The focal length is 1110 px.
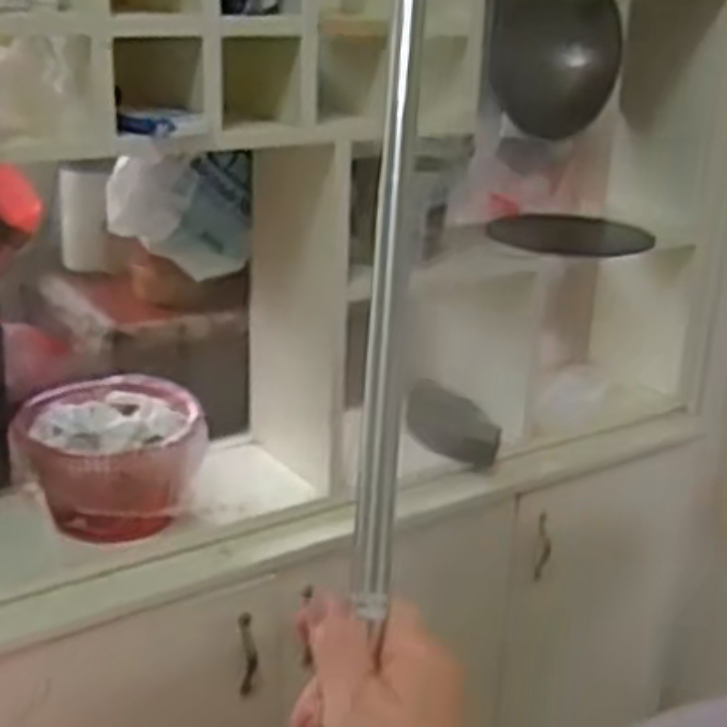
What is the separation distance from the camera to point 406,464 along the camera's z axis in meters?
1.642

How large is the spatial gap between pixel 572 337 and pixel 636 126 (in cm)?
41.2

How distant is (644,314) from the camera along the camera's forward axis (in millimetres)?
1911

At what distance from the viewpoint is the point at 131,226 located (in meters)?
1.475

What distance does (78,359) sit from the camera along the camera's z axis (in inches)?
101.90

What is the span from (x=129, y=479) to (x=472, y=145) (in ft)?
2.611

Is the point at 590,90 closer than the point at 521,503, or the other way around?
the point at 521,503

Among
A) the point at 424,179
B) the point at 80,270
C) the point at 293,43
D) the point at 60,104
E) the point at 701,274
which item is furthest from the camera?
the point at 80,270

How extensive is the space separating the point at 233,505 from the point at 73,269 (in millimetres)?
1526

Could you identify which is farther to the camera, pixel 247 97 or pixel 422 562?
pixel 422 562

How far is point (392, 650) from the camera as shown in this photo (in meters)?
0.426

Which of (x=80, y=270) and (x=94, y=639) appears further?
(x=80, y=270)

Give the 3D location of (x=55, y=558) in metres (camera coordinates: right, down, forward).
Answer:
(-0.370, 0.235, 1.339)

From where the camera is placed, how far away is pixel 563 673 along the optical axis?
1.857 meters

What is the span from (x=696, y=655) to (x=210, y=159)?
1180mm

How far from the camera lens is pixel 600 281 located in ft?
6.541

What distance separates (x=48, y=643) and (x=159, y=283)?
159.2 centimetres

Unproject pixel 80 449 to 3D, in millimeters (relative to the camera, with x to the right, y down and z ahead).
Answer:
(-332, 101, 1308)

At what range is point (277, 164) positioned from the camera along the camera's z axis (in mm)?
1489

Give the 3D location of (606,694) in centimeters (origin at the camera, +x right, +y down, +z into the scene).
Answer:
(42.0, 57.3, 188.6)

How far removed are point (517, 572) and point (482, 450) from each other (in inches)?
9.07

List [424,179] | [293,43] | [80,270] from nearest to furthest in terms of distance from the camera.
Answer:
[293,43] → [424,179] → [80,270]

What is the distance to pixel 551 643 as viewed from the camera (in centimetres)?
183.3
